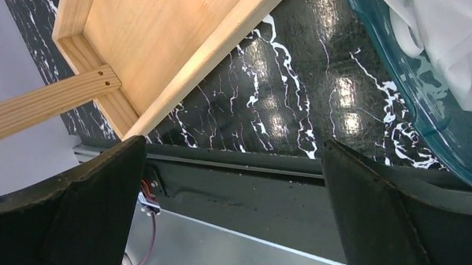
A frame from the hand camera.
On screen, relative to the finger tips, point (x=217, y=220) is lower.
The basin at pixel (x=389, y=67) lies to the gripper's right.
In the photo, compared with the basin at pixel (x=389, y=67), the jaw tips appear lower.
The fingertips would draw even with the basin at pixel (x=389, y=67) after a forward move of 5.9 cm.
